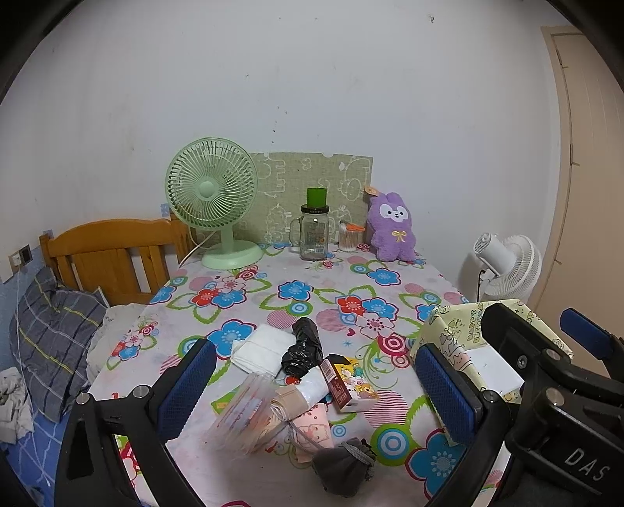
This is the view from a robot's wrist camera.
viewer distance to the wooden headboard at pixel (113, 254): 66.6cm
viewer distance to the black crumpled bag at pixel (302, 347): 30.2cm
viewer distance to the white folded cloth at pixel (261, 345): 31.3cm
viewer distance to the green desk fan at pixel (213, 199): 45.8cm
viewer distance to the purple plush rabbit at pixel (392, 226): 63.3cm
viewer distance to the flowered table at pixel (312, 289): 50.2cm
